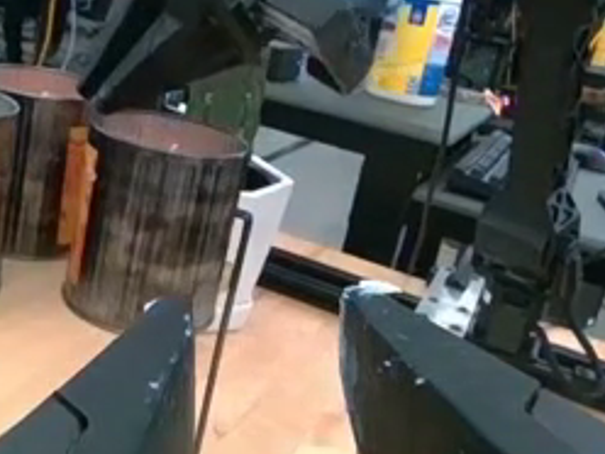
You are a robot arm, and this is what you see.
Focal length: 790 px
What's the depth of the point at (450,272) in this frame? In m, please. Roughly is fine. 0.92 meters
Under 2 meters from the camera, the point at (396,81)? yes
Could you estimate how far the point at (245,308) is from the camera? In m, please. Roughly is fine. 0.72 meters
How far back from the lens is the point at (550,379)? In m, please. Roughly is fine. 0.76 meters
